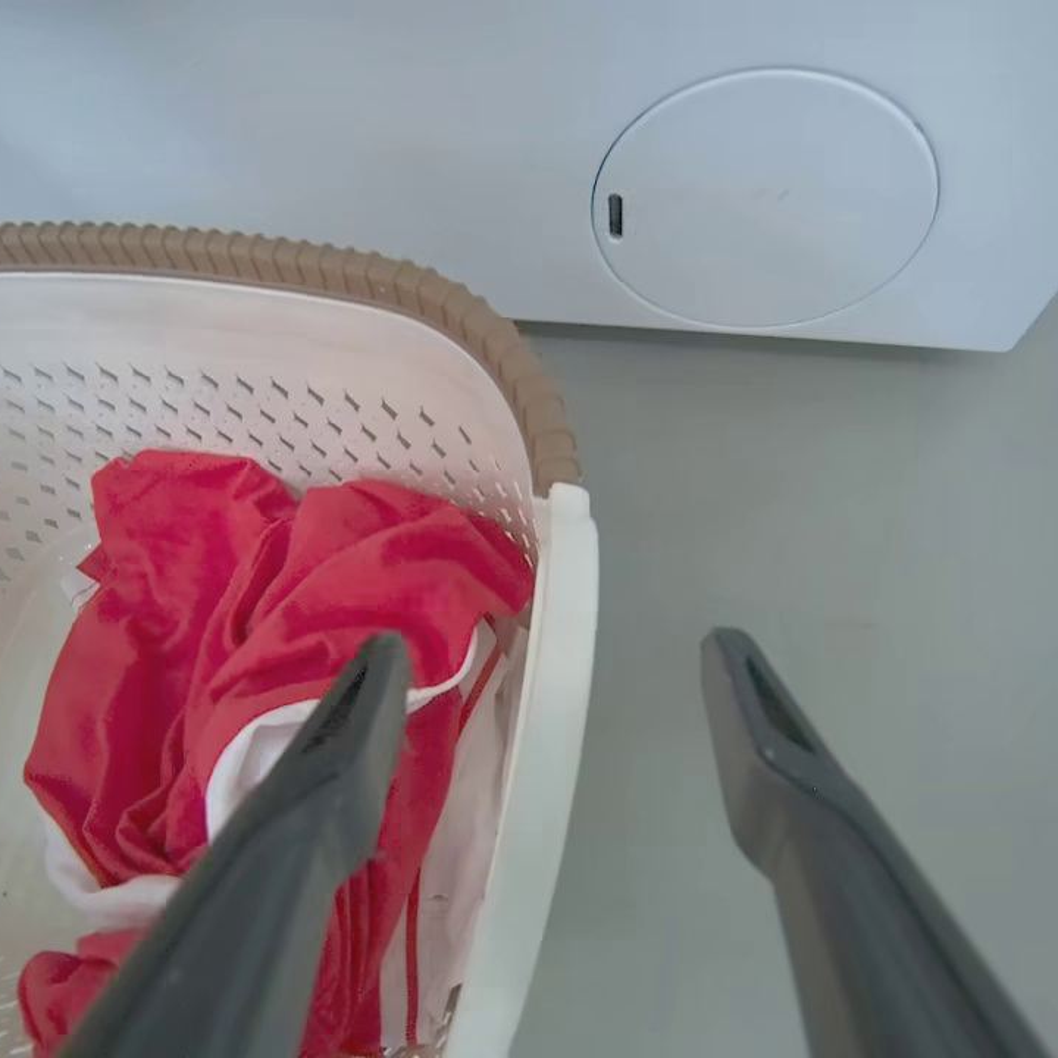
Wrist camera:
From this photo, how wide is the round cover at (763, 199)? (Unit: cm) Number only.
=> 10.7
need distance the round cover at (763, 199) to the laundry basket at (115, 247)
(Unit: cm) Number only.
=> 19.0
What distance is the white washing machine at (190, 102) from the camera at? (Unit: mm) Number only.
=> 228
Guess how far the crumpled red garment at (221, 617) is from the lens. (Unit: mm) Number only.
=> 236
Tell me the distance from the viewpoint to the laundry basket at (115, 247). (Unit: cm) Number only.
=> 18.7
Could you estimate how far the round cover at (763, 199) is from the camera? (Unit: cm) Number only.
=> 22.7
